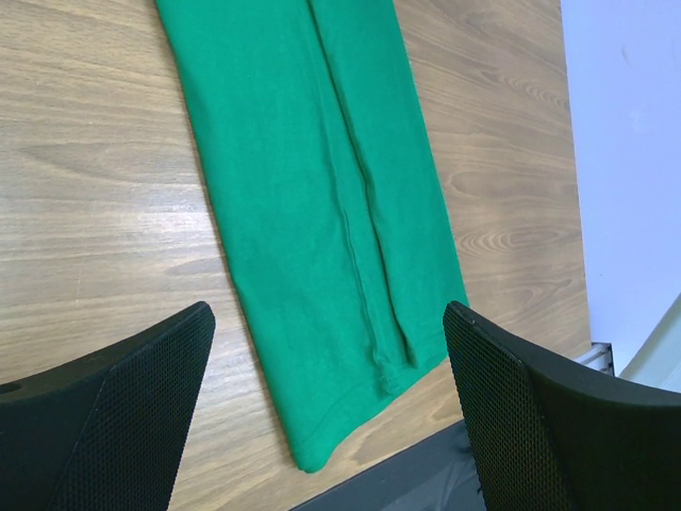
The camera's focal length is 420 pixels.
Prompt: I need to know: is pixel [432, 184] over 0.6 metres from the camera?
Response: No.

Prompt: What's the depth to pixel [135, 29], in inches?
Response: About 9.9 inches.

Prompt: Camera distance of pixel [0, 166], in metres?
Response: About 0.205 metres.

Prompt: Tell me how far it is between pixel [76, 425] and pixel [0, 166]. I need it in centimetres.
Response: About 19.5 centimetres.

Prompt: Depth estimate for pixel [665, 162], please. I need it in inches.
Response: About 24.8 inches.

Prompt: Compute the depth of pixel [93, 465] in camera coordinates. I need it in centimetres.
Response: About 8.0 centimetres.

